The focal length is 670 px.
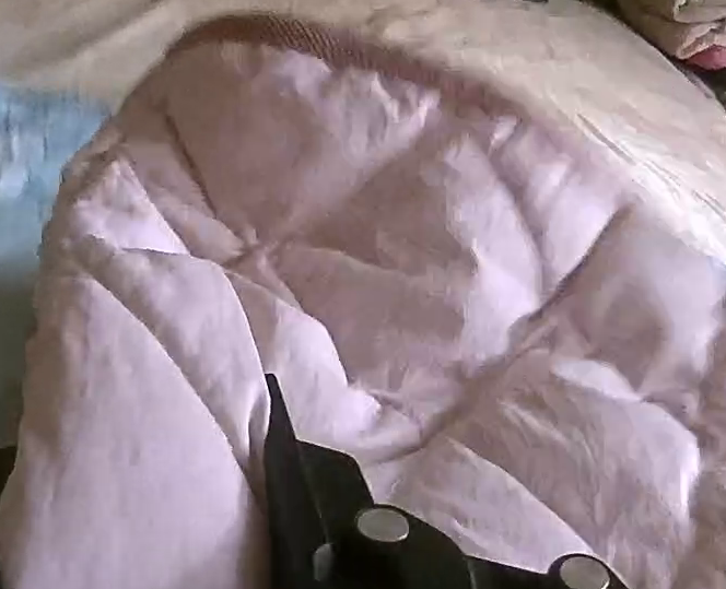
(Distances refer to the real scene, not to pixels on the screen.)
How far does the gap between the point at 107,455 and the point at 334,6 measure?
0.80m

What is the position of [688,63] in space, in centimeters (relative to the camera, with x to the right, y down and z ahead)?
(84.2, -52.3, 146.8)

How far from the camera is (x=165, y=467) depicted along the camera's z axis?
8.6 centimetres

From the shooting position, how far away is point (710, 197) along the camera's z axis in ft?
2.53

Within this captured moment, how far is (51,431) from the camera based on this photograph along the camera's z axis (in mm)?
80

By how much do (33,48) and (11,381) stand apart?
346mm

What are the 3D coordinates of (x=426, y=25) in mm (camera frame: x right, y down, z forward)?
(100, -352, 857)

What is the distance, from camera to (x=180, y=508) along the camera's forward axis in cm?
8.4

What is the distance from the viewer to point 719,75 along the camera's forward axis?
1447mm

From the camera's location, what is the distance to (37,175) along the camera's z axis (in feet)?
1.06

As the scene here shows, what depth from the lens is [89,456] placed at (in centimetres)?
8.0

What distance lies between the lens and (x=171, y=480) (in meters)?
0.09

